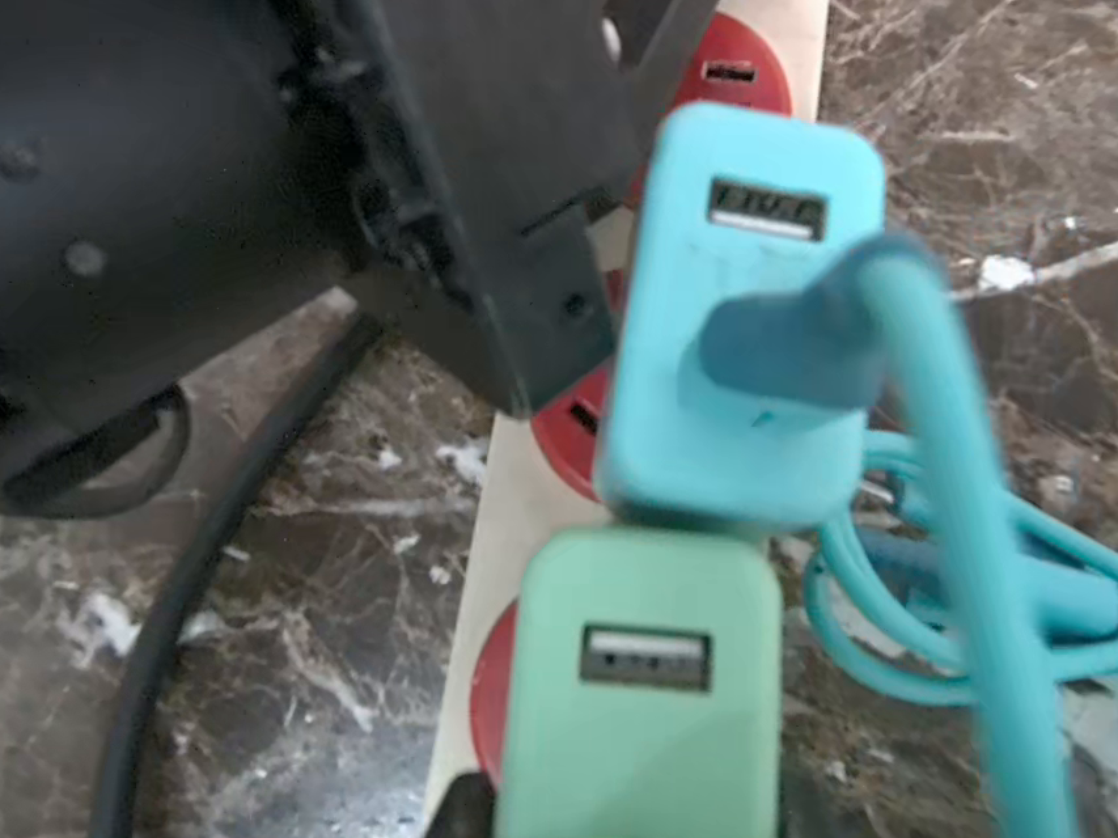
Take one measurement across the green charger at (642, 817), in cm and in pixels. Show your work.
Real size ~ 2.5 cm
Edge pixels: (496, 811), (776, 824)
Size in the image = sqrt((776 - 496)**2 + (824 - 811)**2) = 280 px
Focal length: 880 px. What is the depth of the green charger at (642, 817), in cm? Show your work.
Depth = focal length * real size / size in the image = 880 * 2.5 / 280 = 7.9 cm
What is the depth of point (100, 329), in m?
0.082
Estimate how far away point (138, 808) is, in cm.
15.9
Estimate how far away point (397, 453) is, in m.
0.170
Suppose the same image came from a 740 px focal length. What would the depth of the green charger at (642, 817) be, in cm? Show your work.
Depth = focal length * real size / size in the image = 740 * 2.5 / 280 = 6.6 cm
